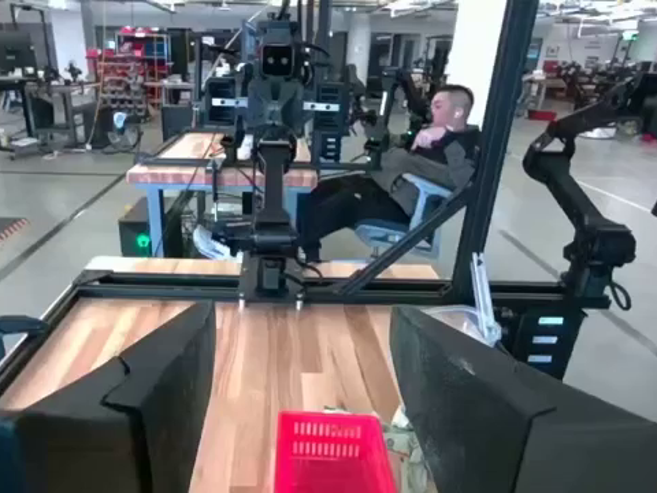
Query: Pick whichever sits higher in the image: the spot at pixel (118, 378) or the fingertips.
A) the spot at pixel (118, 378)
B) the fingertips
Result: B
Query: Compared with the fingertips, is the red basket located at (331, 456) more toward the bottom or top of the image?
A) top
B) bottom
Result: B
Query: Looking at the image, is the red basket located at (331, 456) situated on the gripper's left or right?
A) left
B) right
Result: B
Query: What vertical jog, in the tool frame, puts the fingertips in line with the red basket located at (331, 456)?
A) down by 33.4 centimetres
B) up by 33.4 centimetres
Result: A
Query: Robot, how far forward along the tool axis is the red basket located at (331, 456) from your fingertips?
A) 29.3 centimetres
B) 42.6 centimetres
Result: A
